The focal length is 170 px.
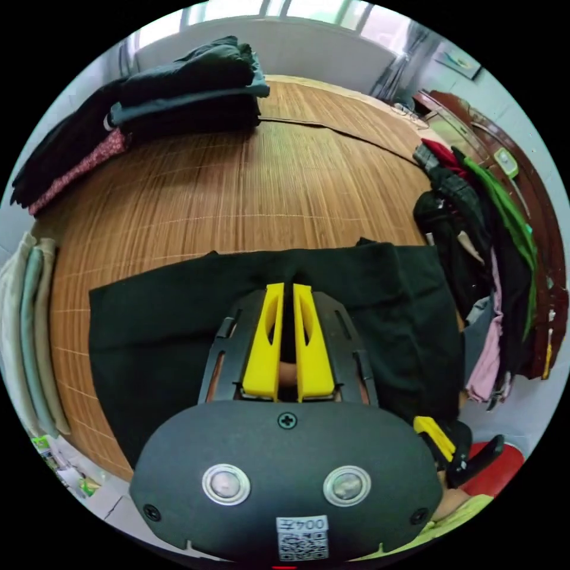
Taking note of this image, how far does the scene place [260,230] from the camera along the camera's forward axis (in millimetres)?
226

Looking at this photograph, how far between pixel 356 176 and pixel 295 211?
0.625 feet

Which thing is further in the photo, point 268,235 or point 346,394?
point 268,235

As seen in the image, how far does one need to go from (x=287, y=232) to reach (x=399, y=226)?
0.786 ft

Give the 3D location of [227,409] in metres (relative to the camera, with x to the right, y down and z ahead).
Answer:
(-0.021, 0.042, 0.047)

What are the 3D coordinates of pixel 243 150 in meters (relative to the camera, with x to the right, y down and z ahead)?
(-0.087, -0.279, 0.260)

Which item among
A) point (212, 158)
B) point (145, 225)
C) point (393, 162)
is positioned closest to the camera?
point (145, 225)

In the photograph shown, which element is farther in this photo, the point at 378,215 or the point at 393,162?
the point at 393,162

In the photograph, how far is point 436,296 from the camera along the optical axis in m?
0.229

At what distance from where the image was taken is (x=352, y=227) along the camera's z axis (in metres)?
0.257

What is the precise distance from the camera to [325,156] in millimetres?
292

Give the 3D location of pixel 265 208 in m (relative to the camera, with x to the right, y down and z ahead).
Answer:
(-0.032, -0.123, 0.235)

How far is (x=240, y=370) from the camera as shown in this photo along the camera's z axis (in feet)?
0.219

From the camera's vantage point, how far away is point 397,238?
0.897 feet

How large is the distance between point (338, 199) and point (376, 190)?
12.1 cm

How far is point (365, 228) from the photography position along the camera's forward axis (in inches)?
10.31

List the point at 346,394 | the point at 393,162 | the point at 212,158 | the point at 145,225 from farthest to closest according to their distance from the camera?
the point at 393,162 > the point at 212,158 > the point at 145,225 > the point at 346,394

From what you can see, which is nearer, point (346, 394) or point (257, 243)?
point (346, 394)

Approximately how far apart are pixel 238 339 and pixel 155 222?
9.87 inches

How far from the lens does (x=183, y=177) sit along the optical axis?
22.5 cm

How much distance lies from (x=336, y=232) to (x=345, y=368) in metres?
0.226

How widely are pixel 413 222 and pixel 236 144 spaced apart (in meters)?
0.424

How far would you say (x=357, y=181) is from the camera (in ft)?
0.951
